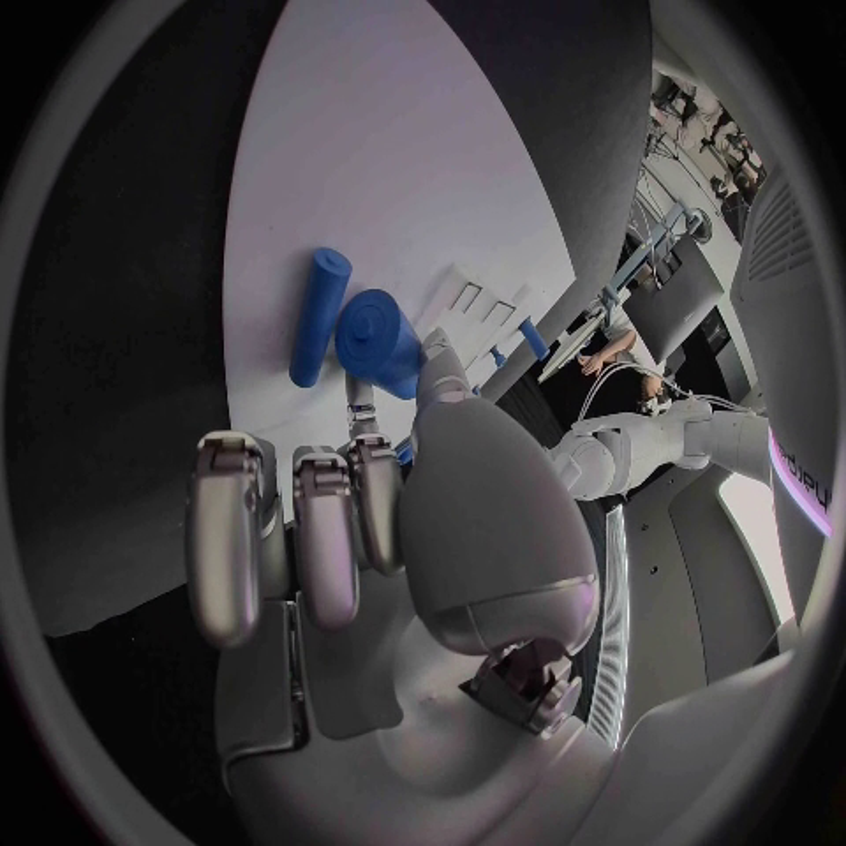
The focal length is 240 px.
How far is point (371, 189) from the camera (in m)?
0.067
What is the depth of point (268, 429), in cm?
12.6
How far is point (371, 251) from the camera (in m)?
0.087
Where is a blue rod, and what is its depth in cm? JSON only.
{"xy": [319, 316], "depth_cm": 7.5}
